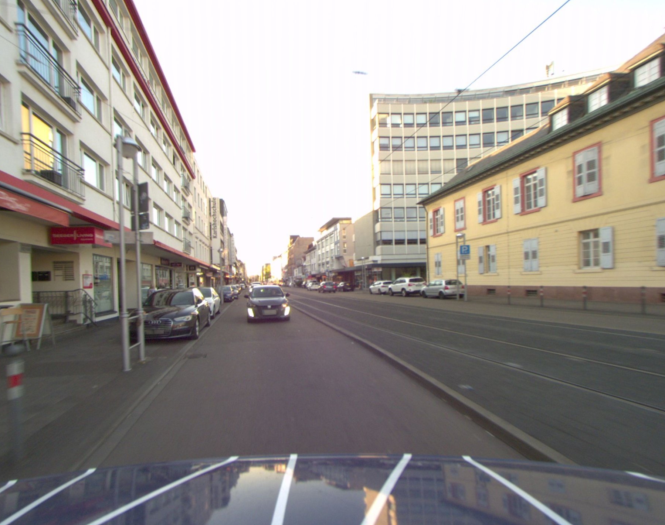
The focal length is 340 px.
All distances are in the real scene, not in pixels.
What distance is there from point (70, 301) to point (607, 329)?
16776 millimetres

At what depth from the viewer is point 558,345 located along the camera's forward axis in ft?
25.4

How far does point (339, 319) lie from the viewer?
1340 cm

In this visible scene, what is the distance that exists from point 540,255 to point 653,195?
6.22m

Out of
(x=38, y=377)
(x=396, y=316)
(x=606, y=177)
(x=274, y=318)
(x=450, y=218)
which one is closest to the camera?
(x=38, y=377)

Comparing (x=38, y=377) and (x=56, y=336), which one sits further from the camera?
(x=56, y=336)

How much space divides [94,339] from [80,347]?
112 cm

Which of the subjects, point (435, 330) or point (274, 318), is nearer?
point (435, 330)

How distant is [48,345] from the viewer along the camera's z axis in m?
8.44

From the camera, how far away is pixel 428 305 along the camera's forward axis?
20392mm

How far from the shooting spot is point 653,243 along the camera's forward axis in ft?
53.5

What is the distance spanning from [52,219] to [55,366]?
3.28m

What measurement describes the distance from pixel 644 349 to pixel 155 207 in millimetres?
23019

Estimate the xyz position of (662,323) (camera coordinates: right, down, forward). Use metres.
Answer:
(10.13, 1.98, 11.65)

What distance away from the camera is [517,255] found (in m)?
23.6

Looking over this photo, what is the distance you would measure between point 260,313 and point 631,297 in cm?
1686

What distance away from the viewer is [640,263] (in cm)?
1671

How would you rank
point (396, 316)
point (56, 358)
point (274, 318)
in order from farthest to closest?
point (396, 316)
point (274, 318)
point (56, 358)

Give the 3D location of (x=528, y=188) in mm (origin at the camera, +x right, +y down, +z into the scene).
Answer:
(12159, -4594, 23293)

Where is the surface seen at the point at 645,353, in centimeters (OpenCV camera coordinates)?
(580, 175, 695)

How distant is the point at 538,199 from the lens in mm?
25173

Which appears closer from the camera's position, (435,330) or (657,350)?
(657,350)

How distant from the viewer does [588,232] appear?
759 inches
